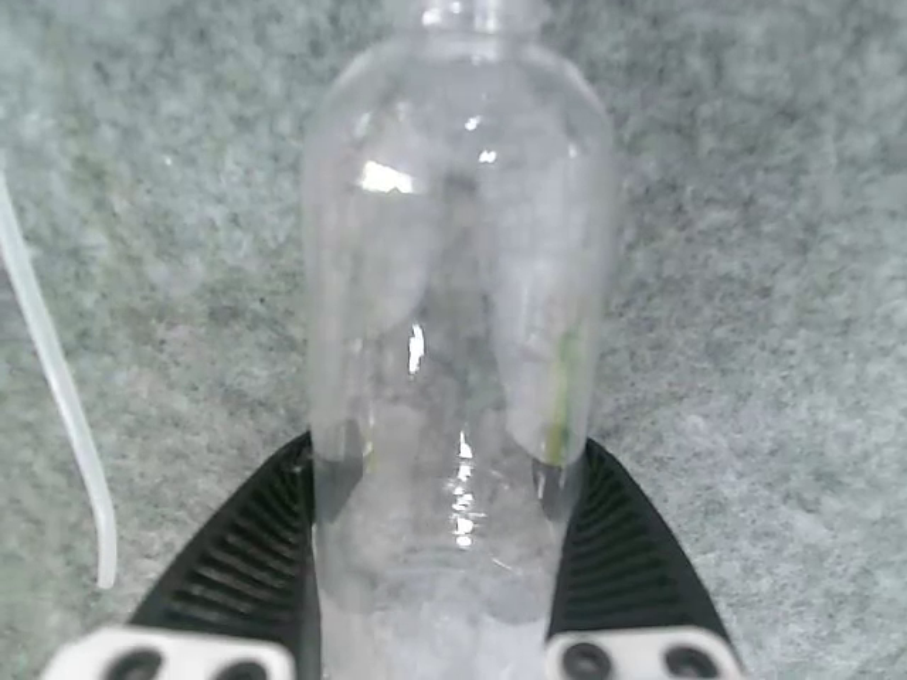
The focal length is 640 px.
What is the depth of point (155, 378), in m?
0.12
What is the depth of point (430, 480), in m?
0.12
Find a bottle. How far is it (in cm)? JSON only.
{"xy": [461, 197], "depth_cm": 10.1}
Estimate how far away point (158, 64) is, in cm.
9.9
